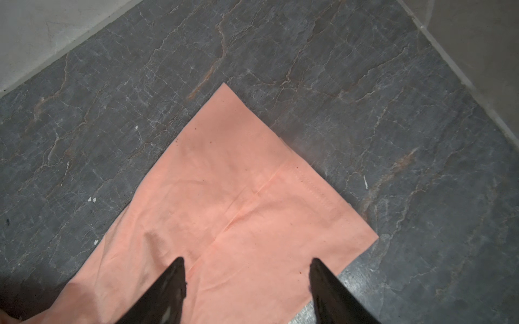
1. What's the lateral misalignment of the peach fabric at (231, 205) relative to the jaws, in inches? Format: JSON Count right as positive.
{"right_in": -0.7}
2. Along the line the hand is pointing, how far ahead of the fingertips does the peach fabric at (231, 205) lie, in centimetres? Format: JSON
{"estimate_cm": 11.8}
